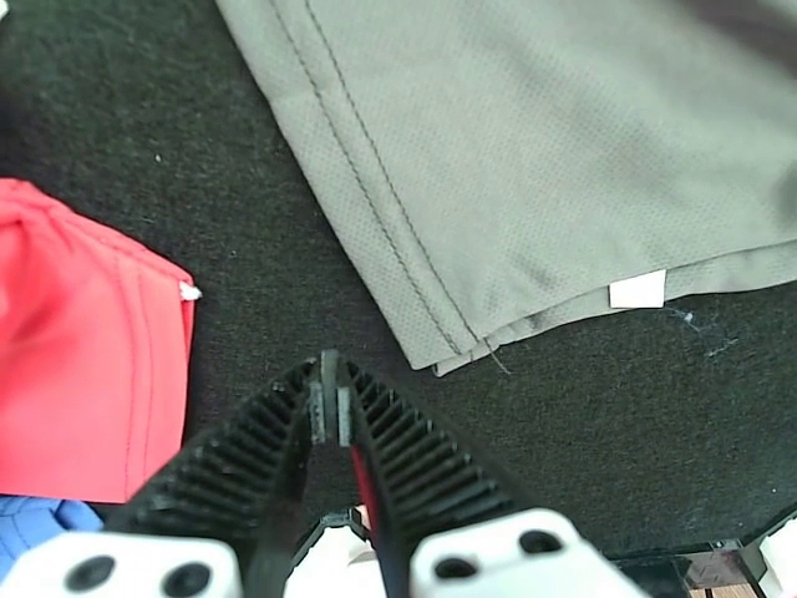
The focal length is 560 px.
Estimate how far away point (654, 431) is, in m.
0.207
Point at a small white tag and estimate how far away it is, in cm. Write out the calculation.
Location: (640, 292)
Opposite edges: (609, 290), (664, 288)
Apparent size = √((664 - 609)² + (290 - 288)²) = 55 px
Physical size ≈ 1.6 cm
Distance from the camera = focal length × physical size / apparent size = 560 × 1.6 / 55 = 16.3 cm
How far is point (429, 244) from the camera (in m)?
0.155
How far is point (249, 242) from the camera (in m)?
0.153
